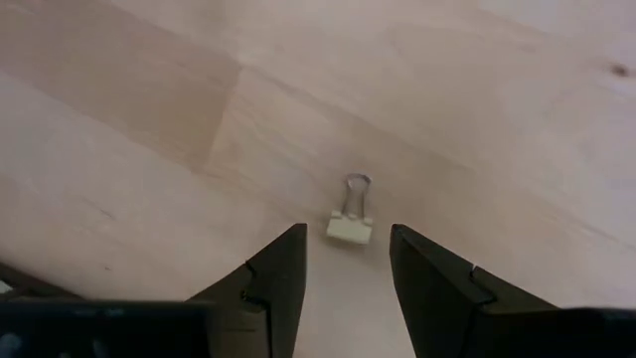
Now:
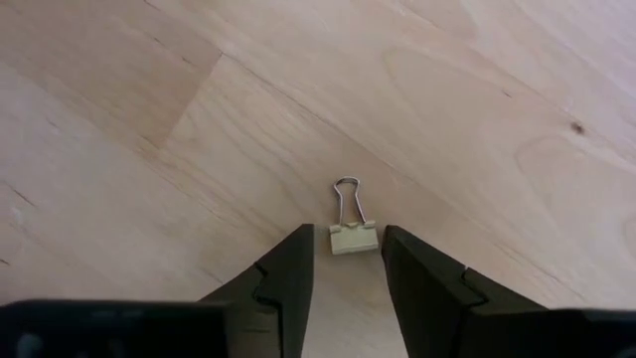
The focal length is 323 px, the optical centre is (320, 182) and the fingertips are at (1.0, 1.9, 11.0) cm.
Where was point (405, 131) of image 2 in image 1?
[420, 107]
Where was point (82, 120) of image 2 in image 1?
[140, 147]
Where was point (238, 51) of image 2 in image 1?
[253, 60]
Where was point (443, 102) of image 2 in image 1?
[457, 71]
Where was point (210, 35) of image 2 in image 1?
[227, 50]
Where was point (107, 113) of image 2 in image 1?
[158, 139]
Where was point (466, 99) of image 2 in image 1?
[482, 63]
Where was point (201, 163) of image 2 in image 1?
[240, 170]
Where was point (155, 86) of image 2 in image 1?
[191, 107]
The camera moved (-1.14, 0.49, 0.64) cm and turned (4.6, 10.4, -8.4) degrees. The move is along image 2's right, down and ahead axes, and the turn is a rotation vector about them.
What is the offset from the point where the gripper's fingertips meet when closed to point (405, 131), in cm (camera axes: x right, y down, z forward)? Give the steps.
Match in image 1: (420, 107)
Lens distortion: small
Corrected for the turn = (420, 107) rotated by (-4.6, -10.4, 8.4) degrees = (365, 147)
Disparity in x = 365 - 405 = -40 px
Pixels from centre = 365 - 320 = 45 px
Depth = (focal length × move right - pixels from centre × move ahead) / disparity = (323 × (-1.14) - 45 × 0.64) / (-40) = (-368.22 - 28.8) / (-40) = -397.02 / (-40) = 9.9 cm
Right of the camera = (x - centre x) × depth / focal length = (405 - 320) × 9.9 / 323 = 2.6 cm
Down from the camera = (y - centre y) × depth / focal length = (131 - 182) × 9.9 / 323 = -1.6 cm
Offset = (right, down, depth) - fingertips = (2.6, -1.6, 9.9) - (1.0, 1.9, 11.0) = (1.6, -3.5, -1.1) cm
Would the fingertips close on that exact spot? no
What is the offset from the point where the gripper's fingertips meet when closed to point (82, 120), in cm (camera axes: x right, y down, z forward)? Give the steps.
Match in image 1: (140, 147)
Lens distortion: small
Corrected for the turn = (140, 147) rotated by (-4.6, -10.4, 8.4) degrees = (62, 137)
Disparity in x = 62 - 82 = -20 px
Pixels from centre = 62 - 320 = -258 px
Depth = (focal length × move right - pixels from centre × move ahead) / disparity = (323 × (-1.14) - (-258) × 0.64) / (-20) = (-368.22 - (-165.12)) / (-20) = -203.1 / (-20) = 10.2 cm
Right of the camera = (x - centre x) × depth / focal length = (82 - 320) × 10.2 / 323 = -7.5 cm
Down from the camera = (y - centre y) × depth / focal length = (120 - 182) × 10.2 / 323 = -2.0 cm
Offset = (right, down, depth) - fingertips = (-7.5, -2.0, 10.2) - (1.0, 1.9, 11.0) = (-8.5, -3.9, -0.8) cm
Would the fingertips close on that exact spot? no
